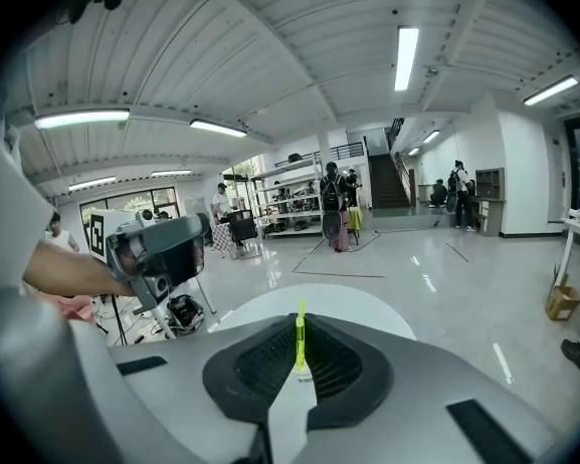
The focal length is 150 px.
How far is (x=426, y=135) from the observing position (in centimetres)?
358.7

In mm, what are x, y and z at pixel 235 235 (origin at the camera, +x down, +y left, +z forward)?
(69, 1157, 3156)

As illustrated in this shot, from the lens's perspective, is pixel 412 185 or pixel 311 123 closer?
pixel 311 123

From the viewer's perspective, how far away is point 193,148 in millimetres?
3451

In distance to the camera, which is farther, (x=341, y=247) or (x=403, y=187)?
(x=403, y=187)

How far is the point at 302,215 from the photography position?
425.3 cm

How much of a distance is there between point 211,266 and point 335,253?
8.497 feet

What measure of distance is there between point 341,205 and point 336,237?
554 mm

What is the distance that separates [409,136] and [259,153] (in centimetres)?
501.1

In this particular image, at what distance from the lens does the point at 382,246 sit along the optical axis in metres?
2.47

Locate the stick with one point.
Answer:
[301,335]

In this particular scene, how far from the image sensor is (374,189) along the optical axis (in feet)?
19.03

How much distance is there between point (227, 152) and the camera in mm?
4351

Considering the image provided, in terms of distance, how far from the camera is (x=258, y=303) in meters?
0.46

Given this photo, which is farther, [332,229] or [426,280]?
[332,229]

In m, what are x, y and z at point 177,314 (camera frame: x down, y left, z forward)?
(0.893, 1.263, 1.343)

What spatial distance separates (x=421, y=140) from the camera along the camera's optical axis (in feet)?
13.30

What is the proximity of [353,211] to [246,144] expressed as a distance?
3.55 meters
